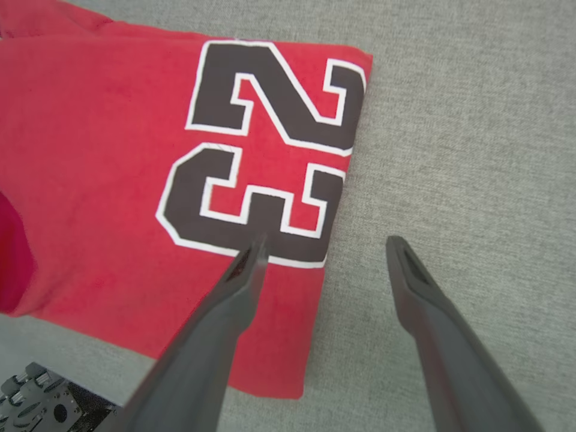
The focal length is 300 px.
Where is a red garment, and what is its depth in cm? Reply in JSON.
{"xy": [71, 155], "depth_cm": 13.5}
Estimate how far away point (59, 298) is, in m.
0.137
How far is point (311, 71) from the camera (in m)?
0.126
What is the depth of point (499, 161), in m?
0.132
